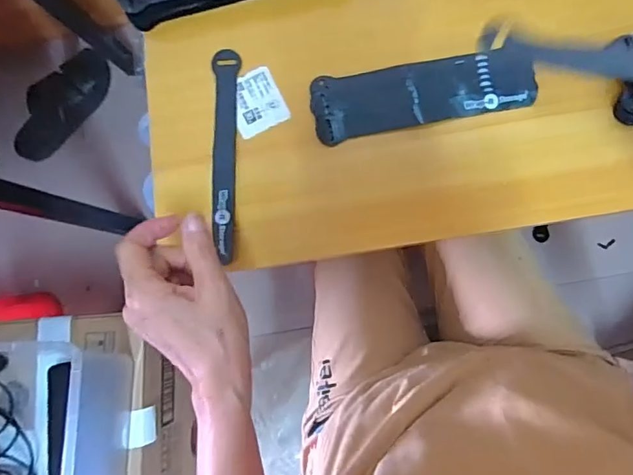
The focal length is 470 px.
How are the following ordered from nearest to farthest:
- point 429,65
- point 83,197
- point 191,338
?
point 191,338
point 429,65
point 83,197

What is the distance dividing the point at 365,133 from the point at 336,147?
0.03 m

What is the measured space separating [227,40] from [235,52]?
0.050 feet

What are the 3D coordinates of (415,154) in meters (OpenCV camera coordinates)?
(0.094, -0.078, 0.432)

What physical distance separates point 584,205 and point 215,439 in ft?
1.15

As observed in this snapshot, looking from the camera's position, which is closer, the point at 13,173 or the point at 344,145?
the point at 344,145

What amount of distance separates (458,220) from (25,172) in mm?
972

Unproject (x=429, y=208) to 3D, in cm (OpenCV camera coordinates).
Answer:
(10.9, -2.8, 43.9)

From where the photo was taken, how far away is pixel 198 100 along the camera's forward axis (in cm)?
45.5

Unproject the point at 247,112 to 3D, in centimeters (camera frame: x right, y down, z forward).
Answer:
(-6.2, -11.8, 45.1)

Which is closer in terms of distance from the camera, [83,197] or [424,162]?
[424,162]

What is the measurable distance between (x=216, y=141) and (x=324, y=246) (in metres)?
0.14

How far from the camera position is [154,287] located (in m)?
0.32

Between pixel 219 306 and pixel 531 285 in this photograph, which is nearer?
pixel 219 306

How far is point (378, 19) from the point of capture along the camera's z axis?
46.1cm

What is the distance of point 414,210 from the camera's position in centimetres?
44.1

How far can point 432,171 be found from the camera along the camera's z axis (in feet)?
1.42

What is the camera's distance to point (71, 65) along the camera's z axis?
1057mm

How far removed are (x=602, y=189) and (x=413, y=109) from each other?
185mm

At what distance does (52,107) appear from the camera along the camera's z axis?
3.503 feet

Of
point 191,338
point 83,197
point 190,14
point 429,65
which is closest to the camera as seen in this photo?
point 191,338

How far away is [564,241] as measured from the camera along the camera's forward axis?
0.85 meters

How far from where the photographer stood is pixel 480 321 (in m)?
0.48
